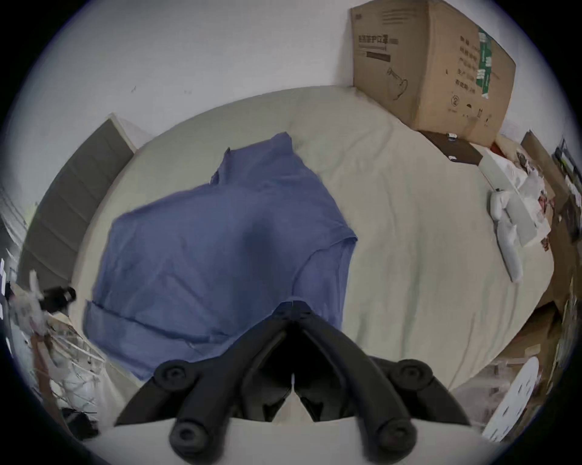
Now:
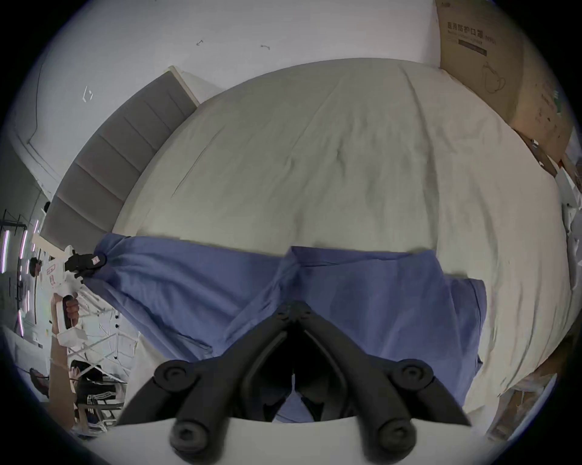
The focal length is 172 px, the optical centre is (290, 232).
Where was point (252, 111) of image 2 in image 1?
[163, 171]
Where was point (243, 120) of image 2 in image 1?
[156, 182]
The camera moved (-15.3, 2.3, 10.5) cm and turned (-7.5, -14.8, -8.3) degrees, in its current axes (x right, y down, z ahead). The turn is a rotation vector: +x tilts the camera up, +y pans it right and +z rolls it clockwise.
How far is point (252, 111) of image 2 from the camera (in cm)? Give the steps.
Same point in image 1: (163, 171)
Lens distortion: too large to triangulate
Depth by eye ≈ 39.8 cm
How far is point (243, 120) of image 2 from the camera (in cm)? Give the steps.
Same point in image 1: (156, 182)
Lens distortion: too large to triangulate
Depth by eye ≈ 38.2 cm
